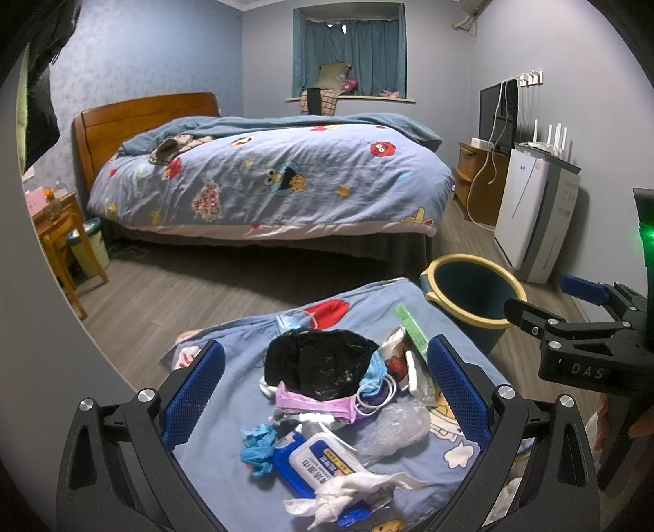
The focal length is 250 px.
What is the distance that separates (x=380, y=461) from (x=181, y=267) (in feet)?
3.700

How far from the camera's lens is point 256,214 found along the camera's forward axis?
0.814 m

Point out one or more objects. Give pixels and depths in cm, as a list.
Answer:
- wipes pack (322, 458): 22.4 cm
- black plastic bag (319, 364): 32.6 cm

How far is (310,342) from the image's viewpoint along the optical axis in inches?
12.88

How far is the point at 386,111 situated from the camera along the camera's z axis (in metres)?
2.625

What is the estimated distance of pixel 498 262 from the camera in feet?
3.485

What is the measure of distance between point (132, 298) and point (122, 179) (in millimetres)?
707

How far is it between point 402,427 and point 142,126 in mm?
2455

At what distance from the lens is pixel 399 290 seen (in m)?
0.527

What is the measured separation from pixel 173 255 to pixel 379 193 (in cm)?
106.2

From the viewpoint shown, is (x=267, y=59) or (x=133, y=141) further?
(x=267, y=59)

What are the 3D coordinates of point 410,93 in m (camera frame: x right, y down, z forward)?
(1.013, -2.151, 2.383)

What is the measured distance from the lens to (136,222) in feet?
3.337

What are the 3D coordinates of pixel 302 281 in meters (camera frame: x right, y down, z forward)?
(-0.093, 0.043, 0.955)

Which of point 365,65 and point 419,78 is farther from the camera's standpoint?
point 365,65

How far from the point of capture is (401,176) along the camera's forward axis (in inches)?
23.92

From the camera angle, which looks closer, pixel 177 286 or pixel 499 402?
pixel 499 402

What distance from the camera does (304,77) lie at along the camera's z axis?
2.695m
